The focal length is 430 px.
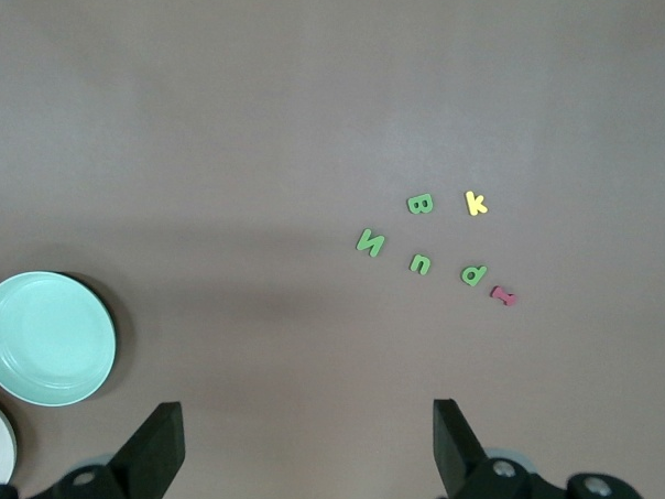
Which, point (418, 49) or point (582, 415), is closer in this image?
point (418, 49)

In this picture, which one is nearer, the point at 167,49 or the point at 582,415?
the point at 167,49

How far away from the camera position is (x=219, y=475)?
647mm

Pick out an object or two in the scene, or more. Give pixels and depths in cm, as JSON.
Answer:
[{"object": "green letters", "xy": [424, 262], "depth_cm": 58.7}, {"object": "green plate", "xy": [47, 338], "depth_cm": 62.3}]

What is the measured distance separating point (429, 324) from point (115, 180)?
0.487 m

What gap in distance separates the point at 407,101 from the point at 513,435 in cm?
50.1

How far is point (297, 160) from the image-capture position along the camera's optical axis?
581 millimetres

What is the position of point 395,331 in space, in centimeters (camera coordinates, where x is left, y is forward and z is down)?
(-9.0, 60.5, 11.6)

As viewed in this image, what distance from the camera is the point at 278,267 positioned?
601 mm

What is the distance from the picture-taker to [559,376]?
0.603 m

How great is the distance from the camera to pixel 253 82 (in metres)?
0.570

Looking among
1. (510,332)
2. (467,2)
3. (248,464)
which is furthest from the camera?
(248,464)

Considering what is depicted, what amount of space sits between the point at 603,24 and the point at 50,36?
731 millimetres

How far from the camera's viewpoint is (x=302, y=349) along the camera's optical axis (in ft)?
2.019

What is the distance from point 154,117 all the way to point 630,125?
637mm

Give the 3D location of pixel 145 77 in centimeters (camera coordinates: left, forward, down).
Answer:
(25.2, 57.6, -23.2)

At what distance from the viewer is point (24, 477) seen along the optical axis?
0.663 meters

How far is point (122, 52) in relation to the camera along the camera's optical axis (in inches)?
22.55
